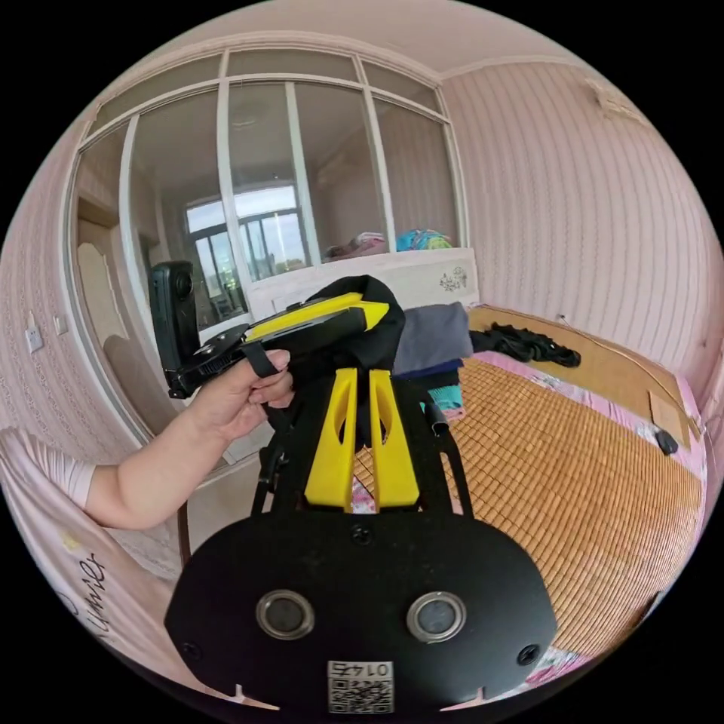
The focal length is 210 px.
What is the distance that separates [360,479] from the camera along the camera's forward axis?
0.532 metres

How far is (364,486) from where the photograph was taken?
50.8cm

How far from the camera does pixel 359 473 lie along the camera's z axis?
1.789 feet
